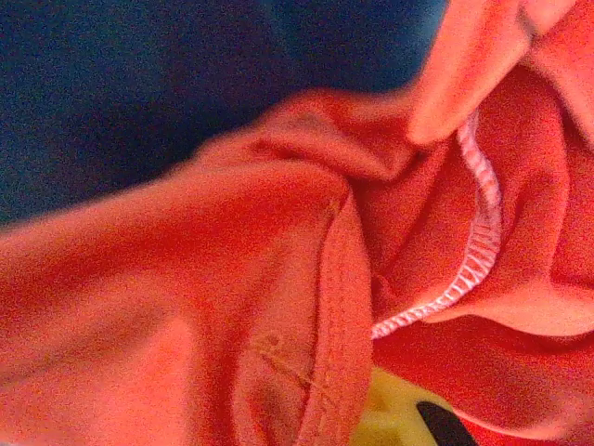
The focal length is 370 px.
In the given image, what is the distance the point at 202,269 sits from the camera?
9.6 centimetres

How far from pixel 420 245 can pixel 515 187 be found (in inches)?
1.30

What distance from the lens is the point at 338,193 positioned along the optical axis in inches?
4.19

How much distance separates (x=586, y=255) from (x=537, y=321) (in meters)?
0.02

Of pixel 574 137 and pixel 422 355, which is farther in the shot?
pixel 422 355

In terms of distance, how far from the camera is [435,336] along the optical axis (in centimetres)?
13.2

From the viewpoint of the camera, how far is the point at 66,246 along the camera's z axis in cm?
9.3

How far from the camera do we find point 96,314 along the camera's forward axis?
0.305 feet

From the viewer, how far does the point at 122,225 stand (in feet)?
0.31

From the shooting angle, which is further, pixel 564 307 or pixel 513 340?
pixel 513 340

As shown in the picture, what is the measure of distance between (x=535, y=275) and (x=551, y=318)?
0.02m

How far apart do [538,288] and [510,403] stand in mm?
47

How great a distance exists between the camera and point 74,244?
93 millimetres

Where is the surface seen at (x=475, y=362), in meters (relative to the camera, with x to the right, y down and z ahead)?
(0.065, 0.049, 0.129)

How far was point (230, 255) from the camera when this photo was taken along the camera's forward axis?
0.10 metres

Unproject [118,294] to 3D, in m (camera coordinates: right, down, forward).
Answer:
(-0.045, 0.018, 0.094)

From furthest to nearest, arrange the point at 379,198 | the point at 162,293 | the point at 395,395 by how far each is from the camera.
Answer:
the point at 379,198 → the point at 162,293 → the point at 395,395

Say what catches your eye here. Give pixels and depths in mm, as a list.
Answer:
- t-shirt [233,278]: 95 mm
